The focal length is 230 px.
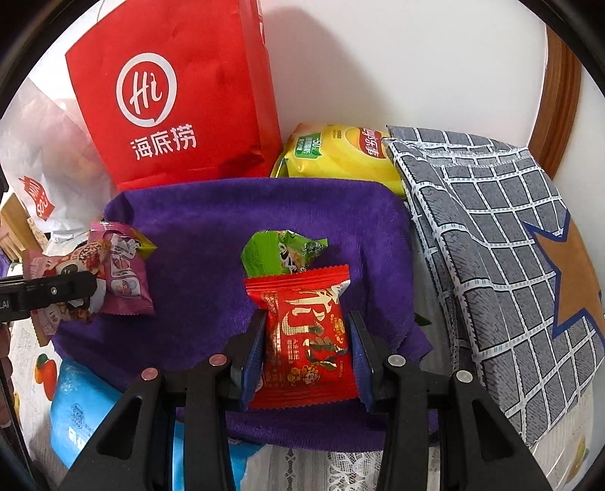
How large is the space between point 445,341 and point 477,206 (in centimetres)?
14.3

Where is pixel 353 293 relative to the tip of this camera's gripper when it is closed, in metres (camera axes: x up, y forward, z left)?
(0.010, 0.036, -0.032)

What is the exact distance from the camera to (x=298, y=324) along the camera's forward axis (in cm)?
10.1

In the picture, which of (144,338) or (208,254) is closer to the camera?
(144,338)

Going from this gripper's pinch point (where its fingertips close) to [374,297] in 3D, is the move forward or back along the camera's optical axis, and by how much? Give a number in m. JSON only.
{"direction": "forward", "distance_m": 0.019}

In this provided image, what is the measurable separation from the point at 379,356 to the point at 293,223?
15.6cm

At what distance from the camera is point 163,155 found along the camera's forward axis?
201 mm

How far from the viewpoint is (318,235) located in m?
0.20

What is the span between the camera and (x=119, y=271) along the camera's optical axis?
0.14 m

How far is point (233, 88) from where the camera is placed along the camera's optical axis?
0.15 metres

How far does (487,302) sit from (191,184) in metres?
0.28

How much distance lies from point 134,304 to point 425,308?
0.23m

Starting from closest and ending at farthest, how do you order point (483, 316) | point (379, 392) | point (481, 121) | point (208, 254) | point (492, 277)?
point (379, 392)
point (483, 316)
point (492, 277)
point (208, 254)
point (481, 121)

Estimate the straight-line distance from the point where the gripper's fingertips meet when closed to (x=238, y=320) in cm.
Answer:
6.1

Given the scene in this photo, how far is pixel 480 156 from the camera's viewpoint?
0.20 meters

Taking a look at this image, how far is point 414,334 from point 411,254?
0.205ft

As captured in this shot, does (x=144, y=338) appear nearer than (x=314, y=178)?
Yes

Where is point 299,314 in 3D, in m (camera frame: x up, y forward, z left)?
(-0.026, 0.104, 0.004)

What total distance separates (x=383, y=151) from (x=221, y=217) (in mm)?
191

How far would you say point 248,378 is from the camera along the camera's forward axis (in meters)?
0.07

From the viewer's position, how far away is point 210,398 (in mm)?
57

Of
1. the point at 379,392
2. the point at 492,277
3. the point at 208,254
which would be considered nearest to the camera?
the point at 379,392

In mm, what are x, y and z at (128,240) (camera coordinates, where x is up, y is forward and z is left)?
(14, 157, 154)

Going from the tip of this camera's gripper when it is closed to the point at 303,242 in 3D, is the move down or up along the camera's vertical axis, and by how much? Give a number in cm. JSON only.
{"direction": "up", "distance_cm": 4.7}

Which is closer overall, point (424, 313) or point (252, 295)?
point (252, 295)

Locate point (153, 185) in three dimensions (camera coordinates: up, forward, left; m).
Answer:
(0.088, 0.230, 0.189)

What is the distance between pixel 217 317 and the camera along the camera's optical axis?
16.3 cm
